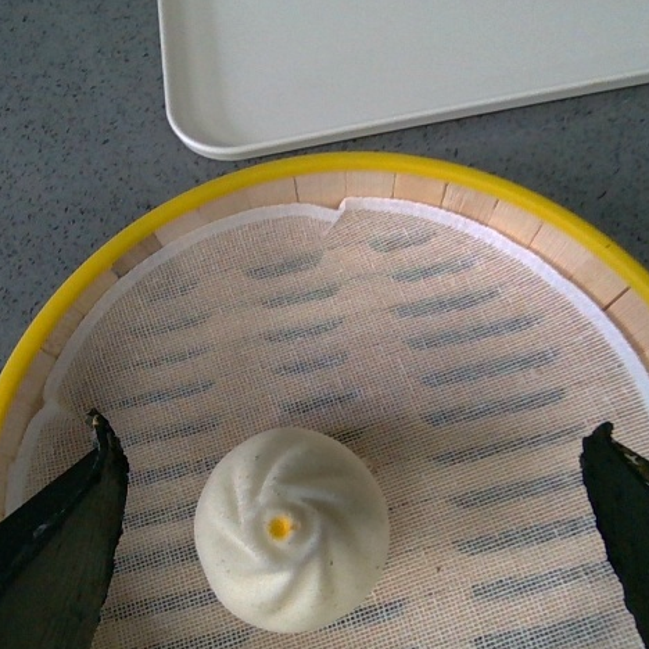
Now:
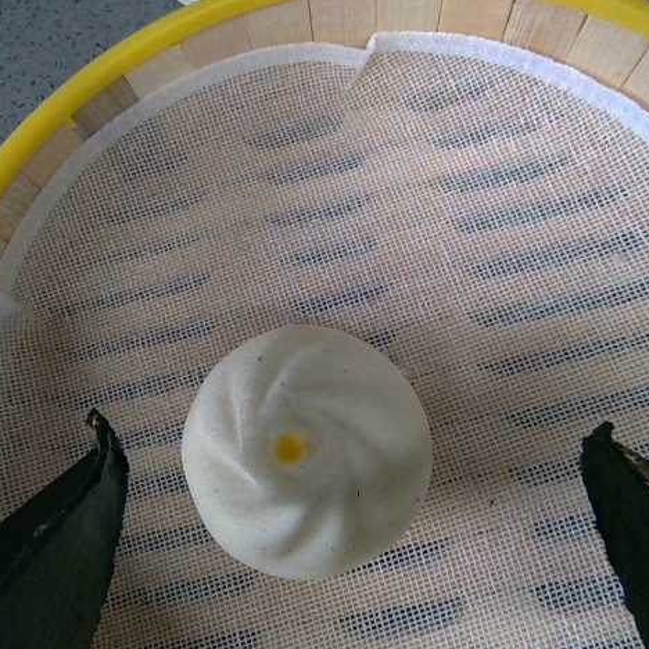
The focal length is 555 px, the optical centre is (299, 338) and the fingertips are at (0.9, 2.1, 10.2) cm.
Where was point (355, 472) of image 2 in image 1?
[329, 546]
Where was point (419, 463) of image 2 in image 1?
[379, 538]
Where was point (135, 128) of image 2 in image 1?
[158, 266]
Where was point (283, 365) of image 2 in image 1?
[275, 462]
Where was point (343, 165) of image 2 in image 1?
[321, 294]
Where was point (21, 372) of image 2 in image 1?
[60, 461]
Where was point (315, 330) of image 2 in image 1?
[299, 433]
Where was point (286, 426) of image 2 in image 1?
[277, 511]
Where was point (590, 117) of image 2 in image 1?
[509, 263]
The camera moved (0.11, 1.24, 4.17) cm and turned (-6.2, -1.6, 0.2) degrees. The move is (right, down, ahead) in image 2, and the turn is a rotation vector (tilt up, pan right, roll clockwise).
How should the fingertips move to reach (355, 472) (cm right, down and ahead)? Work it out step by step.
Match in image 1: (329, 546)
Lens distortion: small, but the point shifts too little to triangulate reliably
Depth ~ 11.2 cm
Right of the camera = (x - centre x) * depth / focal length = (355 - 299) * 11.2 / 555 = 1.1 cm
Down from the camera = (y - centre y) * depth / focal length = (472 - 338) * 11.2 / 555 = 2.7 cm
From the fingertips = (right, down, depth) - fingertips = (1.1, 2.7, 11.2) - (0.9, 2.1, 10.2) = (0.2, 0.6, 1.0) cm
Between the fingers? maybe
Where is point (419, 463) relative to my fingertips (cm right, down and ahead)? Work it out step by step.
Match in image 1: (379, 538)
Lens distortion: small
Corrected for the turn = (379, 538) rotated by (6.2, 1.6, -0.2) degrees = (393, 473)
Shift in x = 393 - 419 = -26 px
Pixels from centre = 393 - 299 = 94 px
Depth = (focal length * move right - pixels from centre * move ahead) / shift = (555 * 0.11 - 94 * 4.17) / (-26) = (61.05 - 391.98) / (-26) = -330.93 / (-26) = 12.7 cm
Right of the camera = (x - centre x) * depth / focal length = (419 - 299) * 12.7 / 555 = 2.7 cm
Down from the camera = (y - centre y) * depth / focal length = (463 - 338) * 12.7 / 555 = 2.9 cm
From the fingertips = (right, down, depth) - fingertips = (2.7, 2.9, 12.7) - (0.9, 2.1, 10.2) = (1.8, 0.8, 2.5) cm
Between the fingers? no
